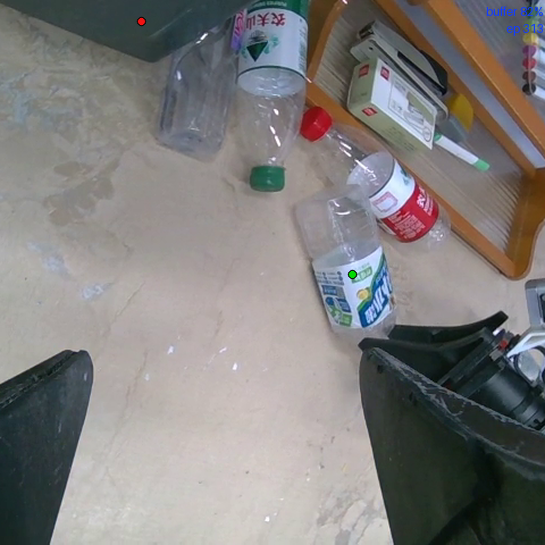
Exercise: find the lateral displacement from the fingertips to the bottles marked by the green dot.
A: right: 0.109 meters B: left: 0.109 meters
A: right: 0.109 meters
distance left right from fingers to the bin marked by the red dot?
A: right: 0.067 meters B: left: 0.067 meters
B: left: 0.067 meters
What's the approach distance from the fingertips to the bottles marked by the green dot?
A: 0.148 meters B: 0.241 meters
B: 0.241 meters
